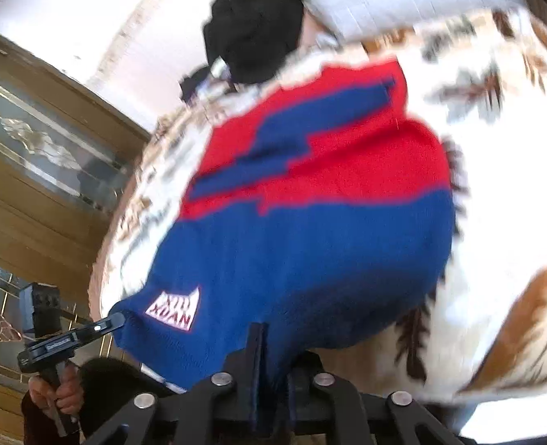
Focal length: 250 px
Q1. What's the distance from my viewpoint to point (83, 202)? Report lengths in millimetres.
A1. About 980mm

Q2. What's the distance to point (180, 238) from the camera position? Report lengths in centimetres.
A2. About 36.4cm

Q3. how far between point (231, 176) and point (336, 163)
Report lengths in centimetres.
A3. About 16.6cm

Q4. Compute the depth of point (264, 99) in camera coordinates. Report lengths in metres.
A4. About 0.473m

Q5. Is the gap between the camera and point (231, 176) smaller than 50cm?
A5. Yes

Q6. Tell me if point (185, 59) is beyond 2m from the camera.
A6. No

